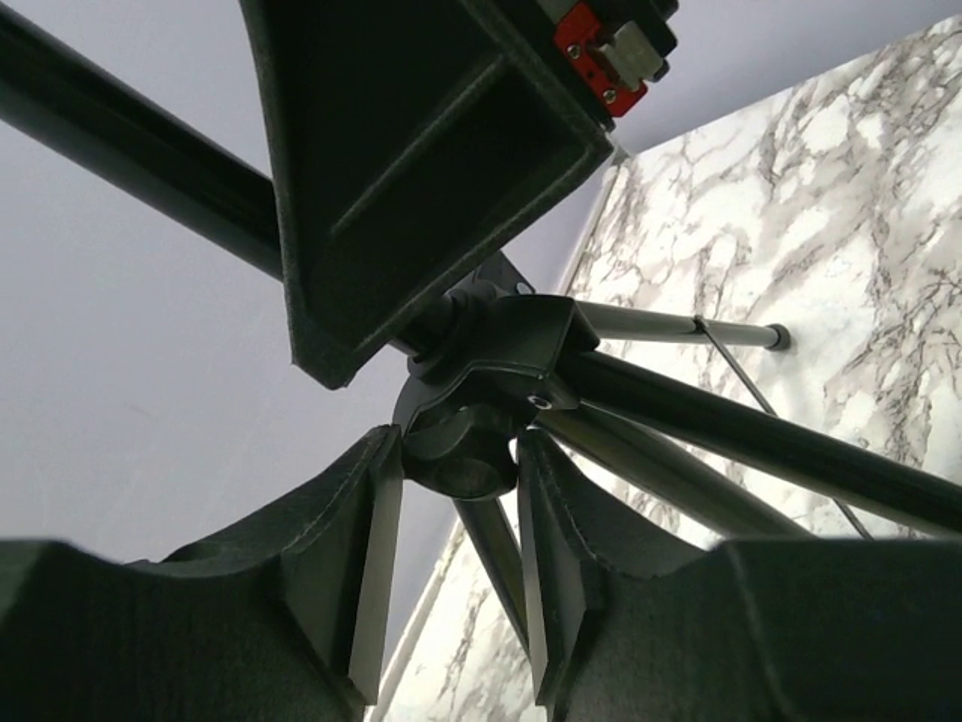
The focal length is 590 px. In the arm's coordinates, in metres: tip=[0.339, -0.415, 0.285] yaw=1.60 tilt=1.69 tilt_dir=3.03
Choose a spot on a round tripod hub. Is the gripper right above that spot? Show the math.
Round tripod hub: at (474, 414)
Going straight down, the gripper lands at: (459, 443)
Gap right in the image ≈ 0.015 m
Gap up in the image ≈ -0.007 m (measured in the arm's xy plane; from this camera angle, the point appears above the landing spot)
Image right, in the arm's axes = (cos(yaw), sin(yaw)) = (cos(1.60), sin(1.60)) = (-0.029, 1.000)
Image up, in the arm's axes = (-sin(yaw), cos(yaw)) = (-1.000, -0.029)
Move = gap right · image right + gap up · image up = 0.015 · (-0.029, 1.000) + (-0.007) · (-1.000, -0.029) = (0.007, 0.015) m
New position = tip + move = (0.339, -0.415) + (0.007, 0.015) = (0.346, -0.400) m
Distance to move = √(0.007² + 0.015²) = 0.017 m
Lined up (within 0.02 m)? 0.017 < 0.02, so yes
